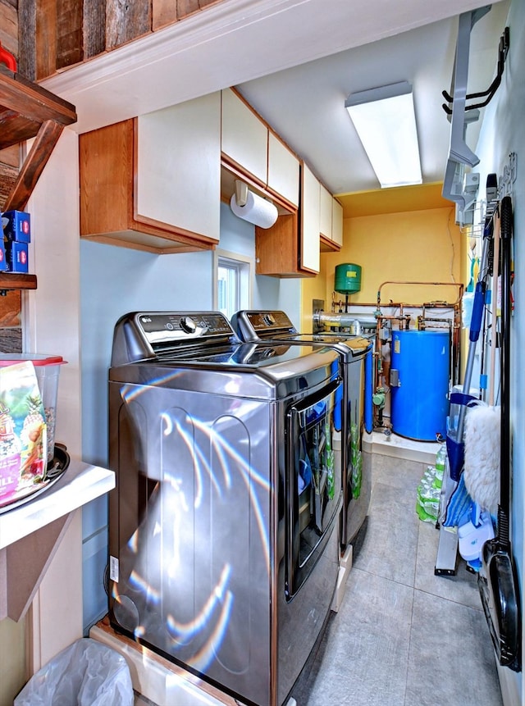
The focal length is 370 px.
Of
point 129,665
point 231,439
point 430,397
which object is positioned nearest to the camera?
point 231,439

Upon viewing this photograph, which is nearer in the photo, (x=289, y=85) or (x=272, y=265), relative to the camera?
(x=289, y=85)

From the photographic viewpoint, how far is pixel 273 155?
2.37 metres

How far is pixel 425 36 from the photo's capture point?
62.9 inches

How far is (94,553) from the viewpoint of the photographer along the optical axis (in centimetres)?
151

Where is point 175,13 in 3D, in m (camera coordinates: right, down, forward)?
(-0.20, -0.76, 0.84)

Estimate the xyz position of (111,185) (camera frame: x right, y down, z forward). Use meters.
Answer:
(-0.52, -0.58, 1.29)

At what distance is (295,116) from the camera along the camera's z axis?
226 cm

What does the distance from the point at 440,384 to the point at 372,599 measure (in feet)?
8.60

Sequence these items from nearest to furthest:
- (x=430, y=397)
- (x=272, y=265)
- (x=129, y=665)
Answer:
(x=129, y=665) → (x=272, y=265) → (x=430, y=397)

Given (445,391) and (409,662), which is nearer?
(409,662)

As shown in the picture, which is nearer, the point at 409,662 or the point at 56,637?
the point at 56,637

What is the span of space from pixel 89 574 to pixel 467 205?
2.76 metres

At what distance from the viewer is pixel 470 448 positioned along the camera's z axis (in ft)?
5.05

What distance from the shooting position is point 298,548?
121 centimetres

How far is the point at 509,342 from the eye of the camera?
1387 millimetres

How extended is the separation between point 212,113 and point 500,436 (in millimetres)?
1765

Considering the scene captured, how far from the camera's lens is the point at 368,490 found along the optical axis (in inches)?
94.3

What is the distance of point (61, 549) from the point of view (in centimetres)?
130

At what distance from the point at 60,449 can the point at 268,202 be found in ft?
6.41

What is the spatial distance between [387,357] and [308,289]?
1.33m

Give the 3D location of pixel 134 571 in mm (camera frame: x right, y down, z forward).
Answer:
(-466, 795, 1359)

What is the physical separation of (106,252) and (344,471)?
148cm
